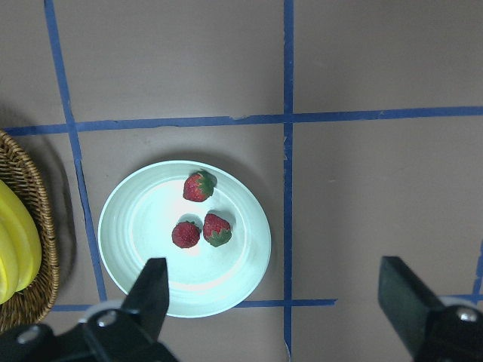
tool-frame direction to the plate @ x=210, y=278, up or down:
down
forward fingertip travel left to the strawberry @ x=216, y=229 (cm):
21.7
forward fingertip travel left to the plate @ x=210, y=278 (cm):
25.2
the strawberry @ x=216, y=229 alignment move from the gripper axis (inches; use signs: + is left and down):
(2.0, 2.4)
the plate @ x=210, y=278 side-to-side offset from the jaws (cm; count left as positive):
6.3
